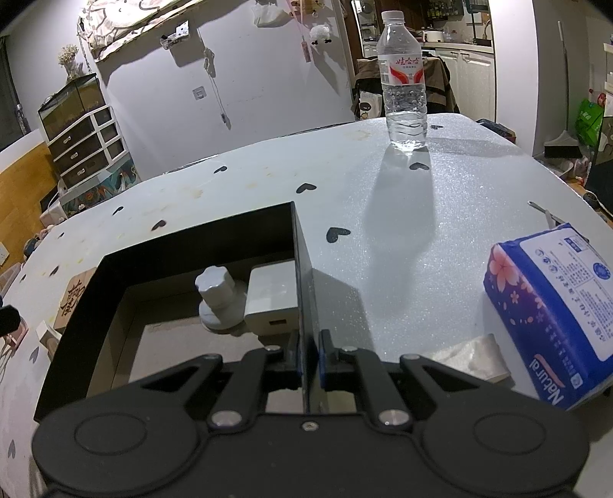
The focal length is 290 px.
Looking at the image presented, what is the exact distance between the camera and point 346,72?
101.5 cm

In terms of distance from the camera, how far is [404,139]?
0.384 meters

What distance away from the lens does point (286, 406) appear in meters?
0.157

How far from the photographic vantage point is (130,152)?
1.134m

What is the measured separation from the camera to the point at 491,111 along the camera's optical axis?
1.436 metres

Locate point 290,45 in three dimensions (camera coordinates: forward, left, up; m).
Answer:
(0.910, 0.093, 0.904)

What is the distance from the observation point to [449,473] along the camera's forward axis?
1.44 inches

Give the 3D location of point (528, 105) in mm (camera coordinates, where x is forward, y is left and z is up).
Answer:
(1051, -1201, 891)

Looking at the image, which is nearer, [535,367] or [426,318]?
[535,367]

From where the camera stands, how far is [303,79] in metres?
1.023

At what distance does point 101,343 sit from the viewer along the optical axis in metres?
0.191

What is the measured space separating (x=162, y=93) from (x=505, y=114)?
6.309 feet

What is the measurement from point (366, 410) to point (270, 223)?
173 millimetres

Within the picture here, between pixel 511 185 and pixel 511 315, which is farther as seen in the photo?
pixel 511 185

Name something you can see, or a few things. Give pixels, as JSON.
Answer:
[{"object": "black open-topped rectangular box", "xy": [302, 268]}]

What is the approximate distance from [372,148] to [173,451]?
0.451 meters

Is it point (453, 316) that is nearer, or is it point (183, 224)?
point (453, 316)

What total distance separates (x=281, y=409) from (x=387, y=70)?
41.2 cm
